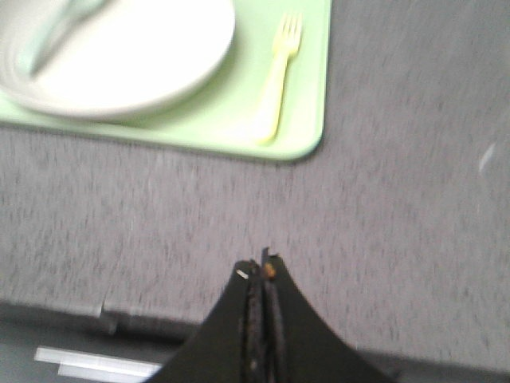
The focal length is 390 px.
Work out how far left or right the plate at (139, 56) is from the claw. Measure in millimetres. Roughly 116 mm left for the plate at (139, 56).
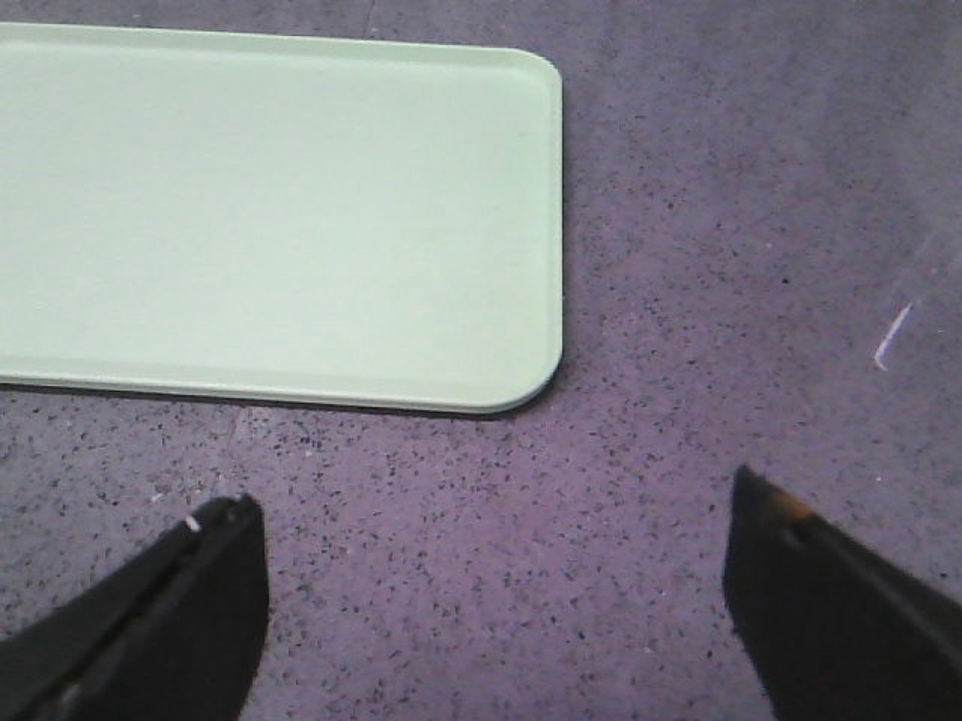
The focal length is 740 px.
Work out how far left or right the light green tray at (245, 217) is from the claw. Measure in millimetres. Roughly 121 mm left for the light green tray at (245, 217).
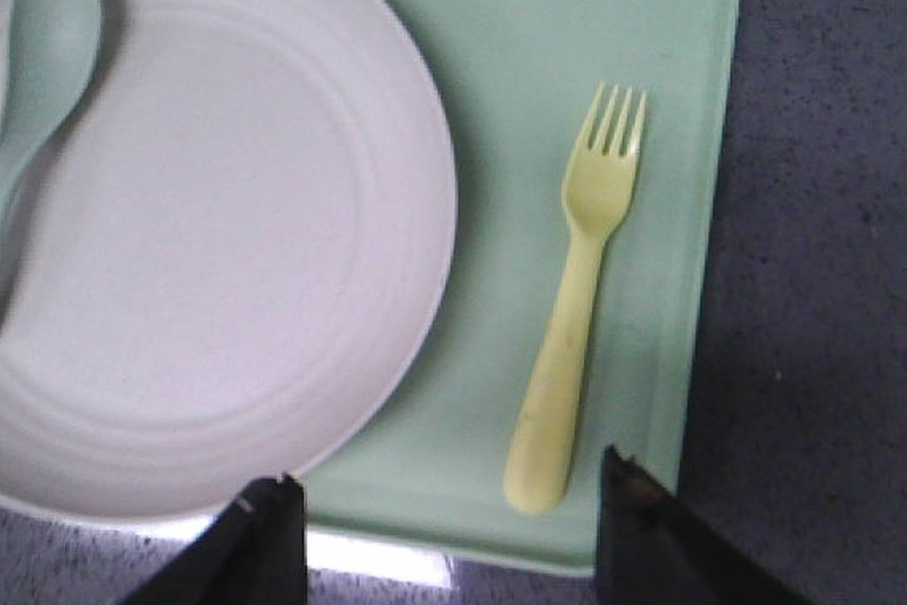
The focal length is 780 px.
Work out how far left or right the plate at (234, 230) is from the claw. Measure in millimetres. Roughly 81 mm left for the plate at (234, 230).
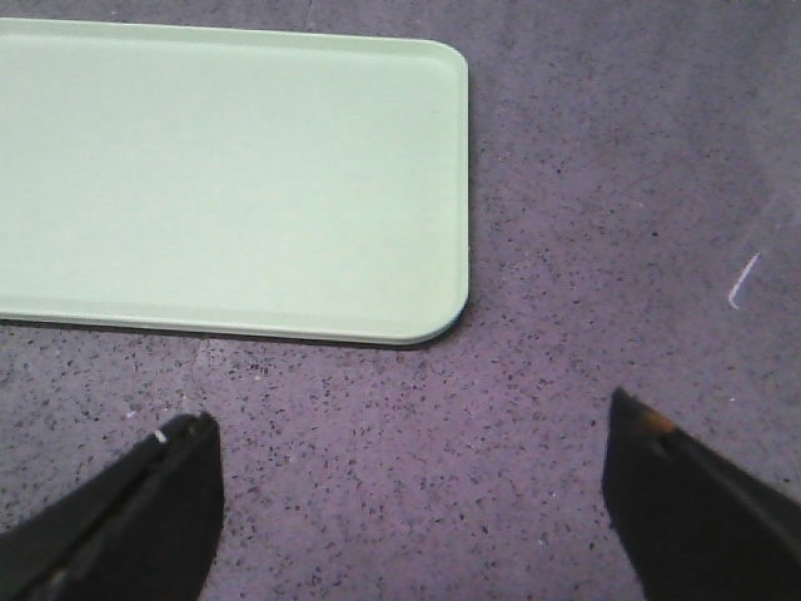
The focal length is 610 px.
Work out how far left or right the light green tray at (207, 180) is from the claw. Measure in millimetres. Roughly 119 mm left for the light green tray at (207, 180).
